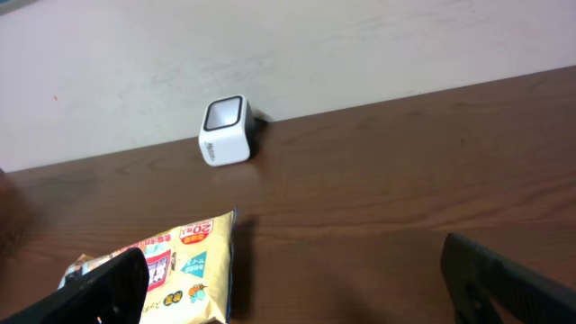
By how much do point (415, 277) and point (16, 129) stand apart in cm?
96.0

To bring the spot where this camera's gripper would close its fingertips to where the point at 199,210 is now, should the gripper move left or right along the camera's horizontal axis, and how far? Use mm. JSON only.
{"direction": "left", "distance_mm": 125}

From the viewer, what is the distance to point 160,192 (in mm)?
498

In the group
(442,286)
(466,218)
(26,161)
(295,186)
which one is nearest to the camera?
(442,286)

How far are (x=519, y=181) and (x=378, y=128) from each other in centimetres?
21.1

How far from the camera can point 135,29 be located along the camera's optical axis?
55.3 centimetres

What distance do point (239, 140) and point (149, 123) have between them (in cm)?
30.7

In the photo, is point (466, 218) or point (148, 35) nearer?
point (466, 218)

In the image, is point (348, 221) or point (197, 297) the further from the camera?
point (348, 221)

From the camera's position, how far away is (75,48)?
596mm

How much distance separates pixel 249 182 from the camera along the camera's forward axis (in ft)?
1.483

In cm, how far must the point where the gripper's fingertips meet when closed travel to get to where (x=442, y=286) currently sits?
20.8

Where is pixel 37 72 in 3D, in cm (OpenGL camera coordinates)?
(-55.1, 19.6, -64.3)

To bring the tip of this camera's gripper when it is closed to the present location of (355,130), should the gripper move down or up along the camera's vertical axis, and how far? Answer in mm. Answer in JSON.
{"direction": "up", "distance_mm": 87}

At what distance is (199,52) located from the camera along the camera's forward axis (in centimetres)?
55.6

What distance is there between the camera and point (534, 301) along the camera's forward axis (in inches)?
2.39

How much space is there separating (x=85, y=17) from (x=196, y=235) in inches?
20.61

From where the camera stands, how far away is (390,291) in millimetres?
250

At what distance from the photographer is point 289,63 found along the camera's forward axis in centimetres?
53.6

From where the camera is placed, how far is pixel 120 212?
0.477 m

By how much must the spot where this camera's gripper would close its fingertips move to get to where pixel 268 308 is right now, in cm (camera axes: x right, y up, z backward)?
(-1.5, -10.1, -17.2)

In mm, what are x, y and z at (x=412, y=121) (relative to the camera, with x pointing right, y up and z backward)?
(204, 62, -467)

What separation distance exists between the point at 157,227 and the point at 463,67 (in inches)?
21.71

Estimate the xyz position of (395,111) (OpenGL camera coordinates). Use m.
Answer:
(0.194, 0.087, -0.513)

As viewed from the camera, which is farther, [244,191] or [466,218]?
[244,191]

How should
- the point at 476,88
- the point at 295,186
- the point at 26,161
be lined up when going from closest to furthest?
the point at 295,186, the point at 476,88, the point at 26,161

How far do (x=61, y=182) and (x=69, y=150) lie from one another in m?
0.129
